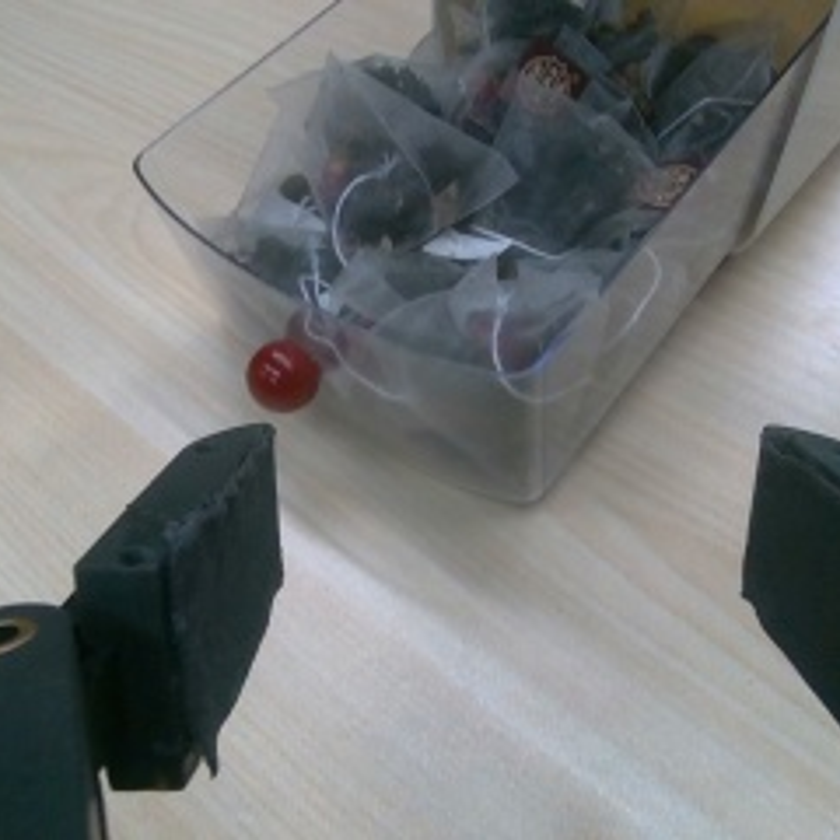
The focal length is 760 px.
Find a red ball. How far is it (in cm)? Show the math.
Pixel: (281, 365)
Edges: (257, 351), (306, 401)
Size in the image = sqrt((306 - 257)**2 + (401 - 351)**2) = 70 px
Real size ~ 1.6 cm
Distance from the camera = focal length * real size / size in the image = 760 * 1.6 / 70 = 17.4 cm
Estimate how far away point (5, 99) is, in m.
0.33
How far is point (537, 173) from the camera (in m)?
0.21
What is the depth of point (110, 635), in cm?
6.7
